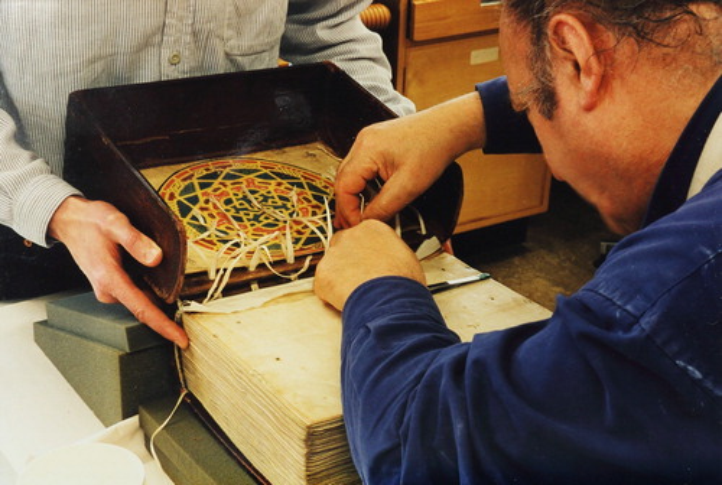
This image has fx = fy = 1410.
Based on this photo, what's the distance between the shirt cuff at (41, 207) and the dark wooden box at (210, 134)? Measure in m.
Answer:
0.2 meters
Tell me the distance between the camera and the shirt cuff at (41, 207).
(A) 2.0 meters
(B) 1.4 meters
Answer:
(B) 1.4 meters
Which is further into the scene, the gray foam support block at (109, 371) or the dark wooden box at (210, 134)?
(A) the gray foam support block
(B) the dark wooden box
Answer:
(B) the dark wooden box
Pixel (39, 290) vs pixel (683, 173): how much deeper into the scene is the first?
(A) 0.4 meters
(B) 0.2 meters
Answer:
(A) 0.4 meters
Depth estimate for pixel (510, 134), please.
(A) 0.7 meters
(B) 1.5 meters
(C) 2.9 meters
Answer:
(B) 1.5 meters
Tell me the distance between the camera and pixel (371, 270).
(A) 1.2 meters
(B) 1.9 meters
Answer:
(A) 1.2 meters
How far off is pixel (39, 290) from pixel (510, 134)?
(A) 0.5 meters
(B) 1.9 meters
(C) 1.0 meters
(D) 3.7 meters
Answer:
(A) 0.5 meters
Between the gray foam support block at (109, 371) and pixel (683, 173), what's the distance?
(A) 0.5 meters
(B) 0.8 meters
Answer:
(A) 0.5 meters
